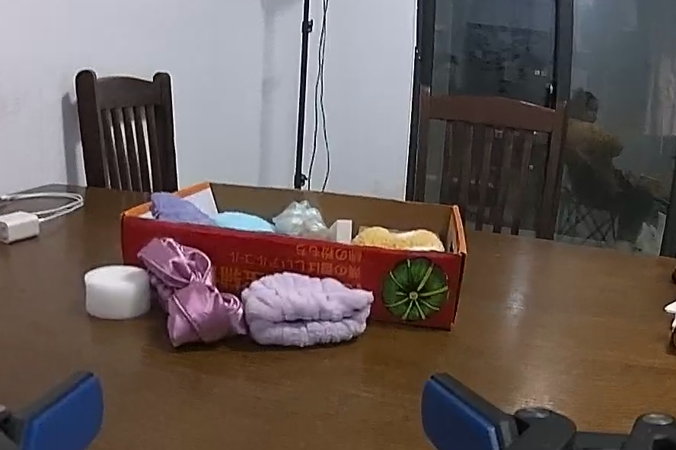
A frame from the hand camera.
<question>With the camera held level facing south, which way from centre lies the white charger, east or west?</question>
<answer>east</answer>
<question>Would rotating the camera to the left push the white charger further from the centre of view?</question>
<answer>no</answer>
